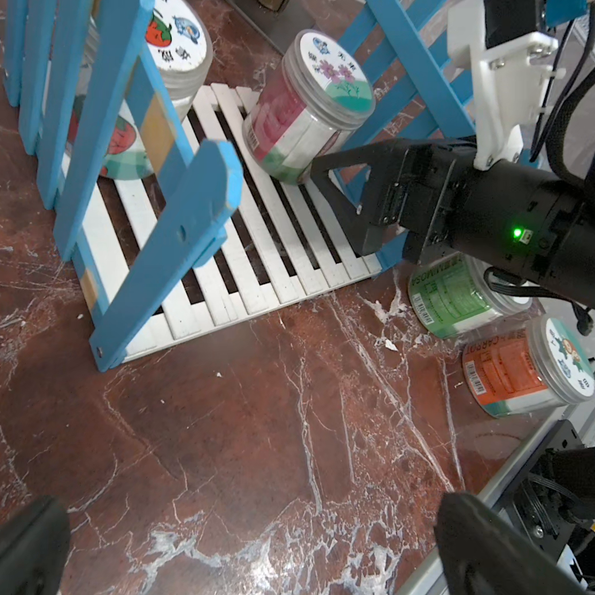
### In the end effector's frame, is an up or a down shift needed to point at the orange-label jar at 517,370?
down

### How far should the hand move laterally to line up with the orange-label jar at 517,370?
26.3 centimeters right

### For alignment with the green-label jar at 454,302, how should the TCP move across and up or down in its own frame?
20.5 centimeters right, 9.4 centimeters down

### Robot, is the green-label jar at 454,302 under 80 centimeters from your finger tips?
yep

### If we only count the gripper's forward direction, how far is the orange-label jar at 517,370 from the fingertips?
24.6 centimeters

